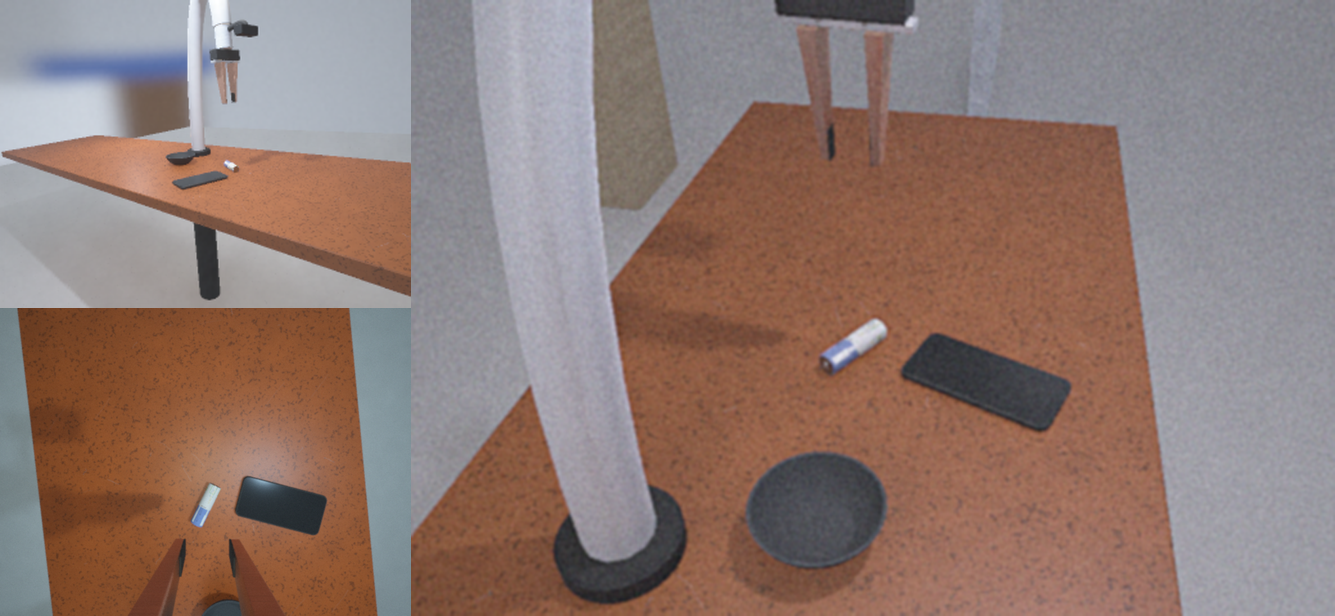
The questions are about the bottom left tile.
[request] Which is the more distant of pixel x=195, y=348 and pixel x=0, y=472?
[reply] Pixel x=0, y=472
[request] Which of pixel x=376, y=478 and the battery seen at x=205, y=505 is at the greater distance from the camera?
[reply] Pixel x=376, y=478
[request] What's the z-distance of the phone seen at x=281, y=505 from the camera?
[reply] 13.8 in
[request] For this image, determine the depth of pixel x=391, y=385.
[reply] 38.1 in
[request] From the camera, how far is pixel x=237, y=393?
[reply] 14.0 in
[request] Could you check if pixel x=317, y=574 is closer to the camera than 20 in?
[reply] Yes
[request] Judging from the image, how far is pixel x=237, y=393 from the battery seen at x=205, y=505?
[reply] 7.5 in
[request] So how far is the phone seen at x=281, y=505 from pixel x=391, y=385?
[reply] 40.7 in
